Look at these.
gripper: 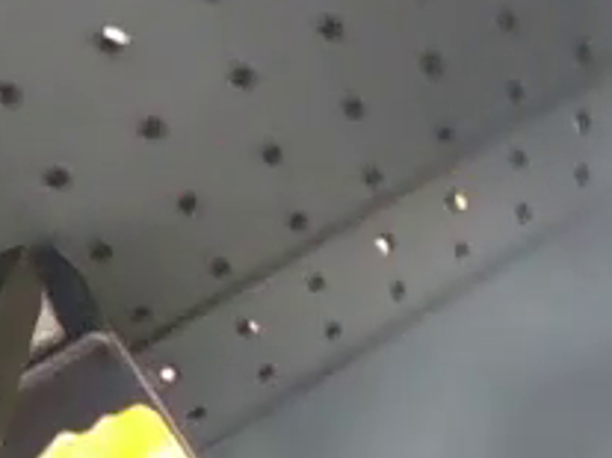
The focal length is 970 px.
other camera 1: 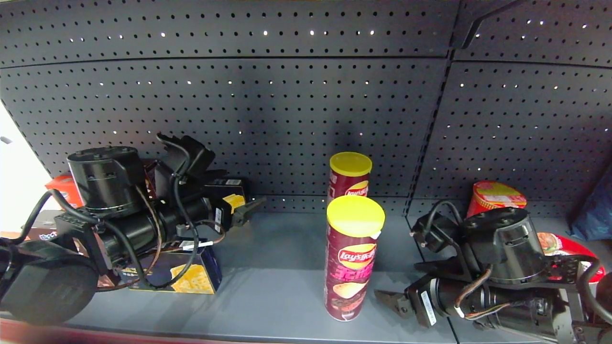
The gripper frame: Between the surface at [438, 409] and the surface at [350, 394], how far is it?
About 2.9 centimetres.
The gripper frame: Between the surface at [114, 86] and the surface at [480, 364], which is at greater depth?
The surface at [480, 364].
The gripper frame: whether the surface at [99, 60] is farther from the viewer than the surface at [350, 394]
No.
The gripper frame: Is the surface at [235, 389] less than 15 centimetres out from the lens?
No.
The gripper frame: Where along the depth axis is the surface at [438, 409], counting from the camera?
About 28.9 centimetres.
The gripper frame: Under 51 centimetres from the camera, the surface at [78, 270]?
Yes.
